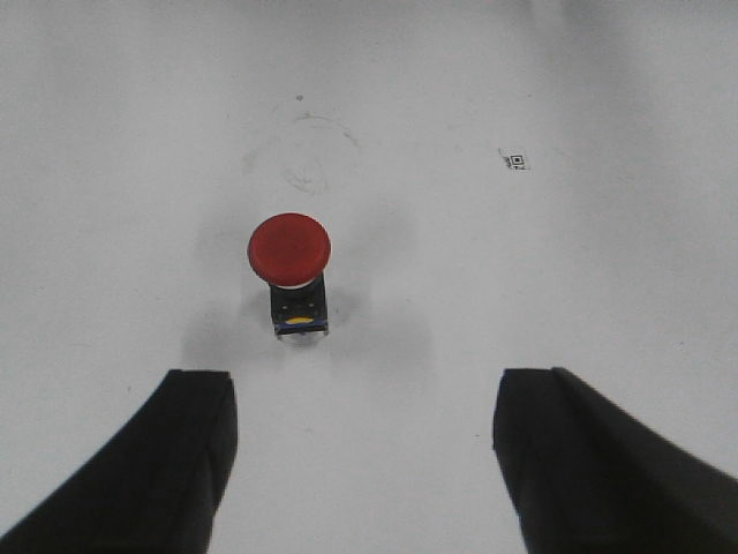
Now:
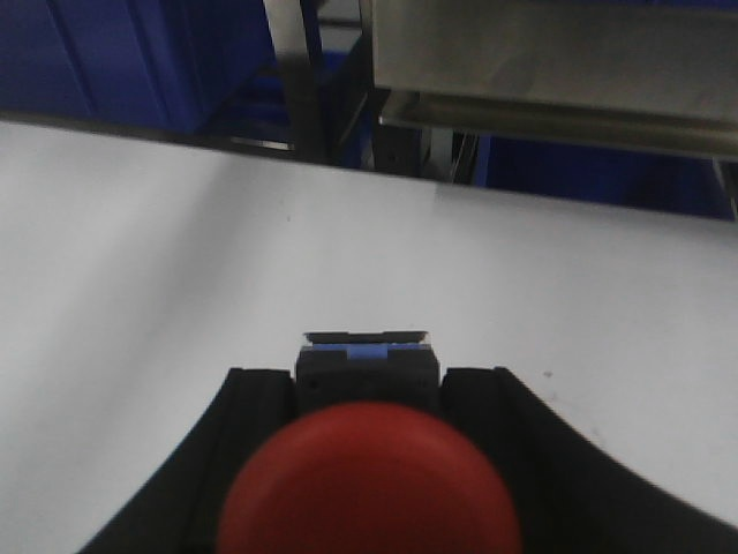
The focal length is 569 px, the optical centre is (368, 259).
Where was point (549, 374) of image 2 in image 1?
[300, 98]
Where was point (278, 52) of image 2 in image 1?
out of view
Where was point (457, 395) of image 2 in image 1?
on the gripper
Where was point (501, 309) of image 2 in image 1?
[251, 53]
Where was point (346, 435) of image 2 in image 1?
moved
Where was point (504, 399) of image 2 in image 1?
on the gripper
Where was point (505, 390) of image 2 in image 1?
on the gripper
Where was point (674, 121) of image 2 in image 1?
out of view
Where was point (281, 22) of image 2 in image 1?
out of view
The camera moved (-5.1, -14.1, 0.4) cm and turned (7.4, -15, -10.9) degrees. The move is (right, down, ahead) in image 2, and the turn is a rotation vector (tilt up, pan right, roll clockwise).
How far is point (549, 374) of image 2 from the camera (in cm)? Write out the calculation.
Match in image 1: (300, 98)
Lens distortion: small
With the camera's turn undone = (300, 98) rotated by (-7.4, 15, 10.9) degrees = (473, 178)
Shift in y = 178 - 374 = -196 px
Pixels from centre = 178 - 259 = -81 px
Depth = (focal length * move down - pixels from centre * move ahead) / shift = (569 * (-14.1) - (-81) * 0.4) / (-196) = (-8022.9 - (-32.4)) / (-196) = -7990.5 / (-196) = 40.8 cm
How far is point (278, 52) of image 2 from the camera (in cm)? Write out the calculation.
Match in image 1: out of view, so can't triangulate
Depth by eye ~ 57.8 cm
